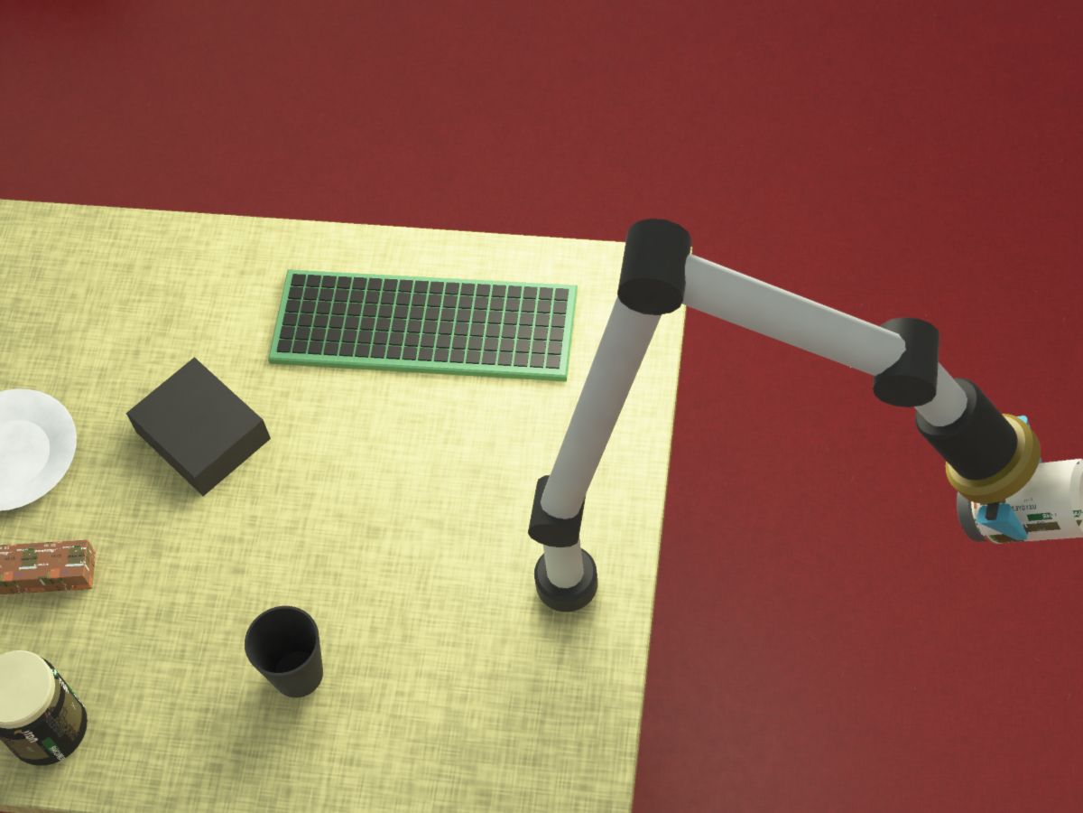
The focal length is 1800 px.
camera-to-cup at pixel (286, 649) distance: 1.95 m.
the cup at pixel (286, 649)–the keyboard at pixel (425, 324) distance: 0.43 m.
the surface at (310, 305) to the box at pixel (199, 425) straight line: 0.21 m.
